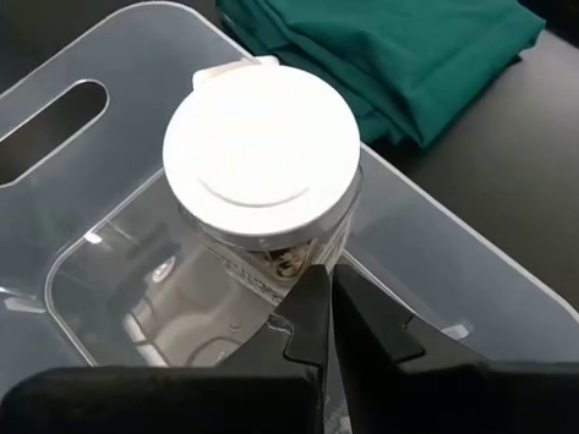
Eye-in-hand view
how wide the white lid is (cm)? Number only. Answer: 4.6
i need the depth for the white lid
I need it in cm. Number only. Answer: 9.0
